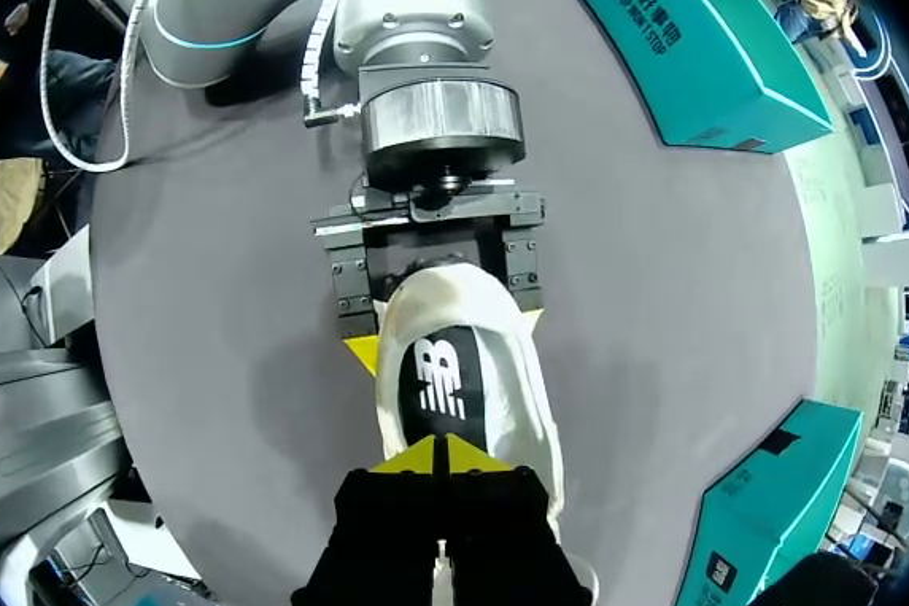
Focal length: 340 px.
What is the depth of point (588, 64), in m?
0.248
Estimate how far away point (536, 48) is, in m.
0.243
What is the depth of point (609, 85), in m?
0.250
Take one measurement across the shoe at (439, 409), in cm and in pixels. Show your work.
True span ≈ 8.2 cm
Endpoints: (378, 421), (544, 391)
Span in the image = √((544 − 378)² + (421 − 391)²) = 169 px
